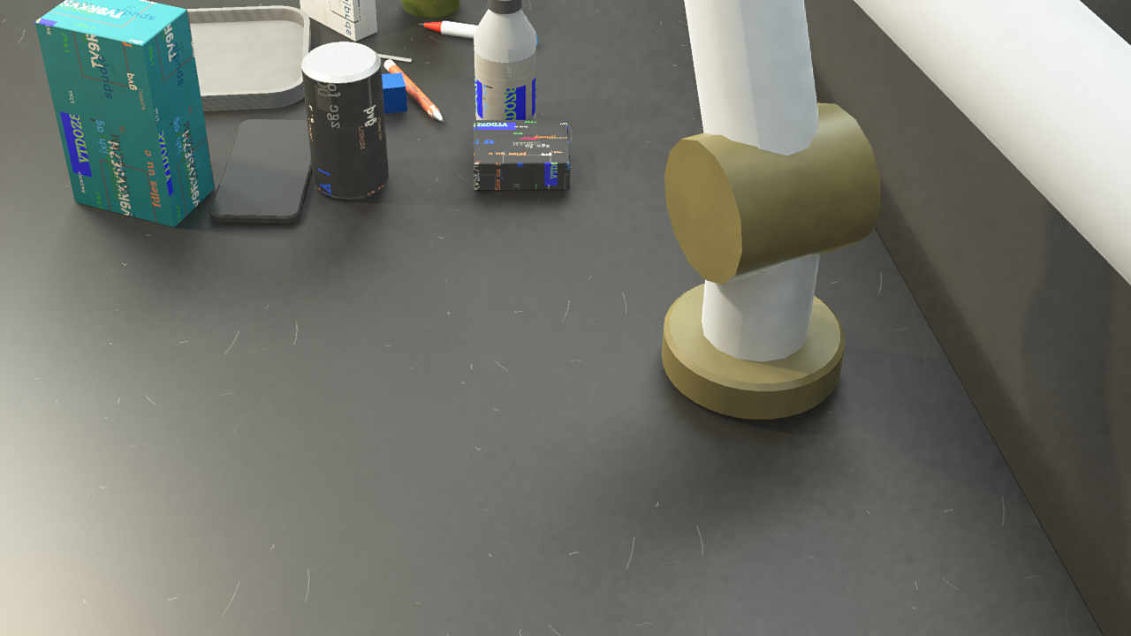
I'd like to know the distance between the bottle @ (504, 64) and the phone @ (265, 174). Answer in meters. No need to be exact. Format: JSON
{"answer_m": 0.2}
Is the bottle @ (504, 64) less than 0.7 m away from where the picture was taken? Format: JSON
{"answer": false}
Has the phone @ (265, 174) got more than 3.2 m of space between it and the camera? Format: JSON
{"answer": false}
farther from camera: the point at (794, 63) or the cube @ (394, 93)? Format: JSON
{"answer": "cube @ (394, 93)"}
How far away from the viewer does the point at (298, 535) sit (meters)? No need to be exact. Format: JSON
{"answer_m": 1.0}
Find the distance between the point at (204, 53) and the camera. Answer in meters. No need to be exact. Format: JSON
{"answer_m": 1.5}
